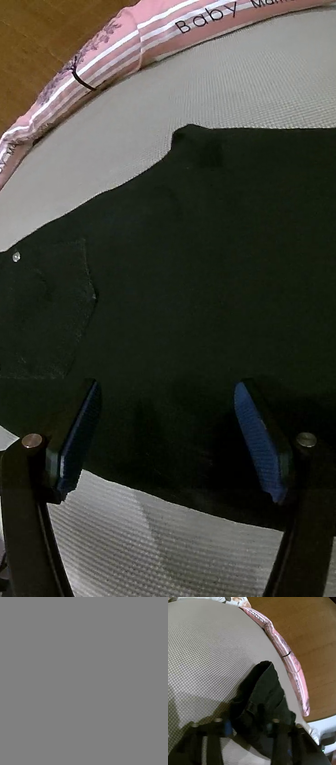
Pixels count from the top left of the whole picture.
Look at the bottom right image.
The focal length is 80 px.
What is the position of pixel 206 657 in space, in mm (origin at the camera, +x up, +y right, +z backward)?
(40, -75, -114)

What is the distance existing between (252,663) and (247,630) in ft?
0.53

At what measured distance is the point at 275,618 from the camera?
1.623 ft

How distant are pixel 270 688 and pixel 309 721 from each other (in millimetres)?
1224

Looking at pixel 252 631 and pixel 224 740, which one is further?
pixel 252 631

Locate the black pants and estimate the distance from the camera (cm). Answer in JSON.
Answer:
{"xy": [265, 695], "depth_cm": 12.9}

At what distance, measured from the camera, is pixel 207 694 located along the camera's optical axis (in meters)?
0.10

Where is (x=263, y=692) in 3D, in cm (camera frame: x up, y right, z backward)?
(-1.8, 1.8, -12.4)

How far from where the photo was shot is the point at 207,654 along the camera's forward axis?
116 mm

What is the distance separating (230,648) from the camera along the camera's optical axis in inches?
6.48

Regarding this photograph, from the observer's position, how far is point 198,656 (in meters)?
0.10

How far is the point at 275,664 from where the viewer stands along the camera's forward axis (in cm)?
35.9

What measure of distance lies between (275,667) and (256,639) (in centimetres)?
14.7

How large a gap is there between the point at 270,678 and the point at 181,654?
160mm

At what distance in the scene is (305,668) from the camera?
60.5 cm

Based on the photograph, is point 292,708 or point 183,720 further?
point 292,708

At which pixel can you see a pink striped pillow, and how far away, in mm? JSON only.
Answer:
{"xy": [289, 657], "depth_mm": 465}

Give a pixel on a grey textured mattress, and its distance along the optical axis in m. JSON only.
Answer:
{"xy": [195, 655], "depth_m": 0.097}

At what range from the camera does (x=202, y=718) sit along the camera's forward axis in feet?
0.27
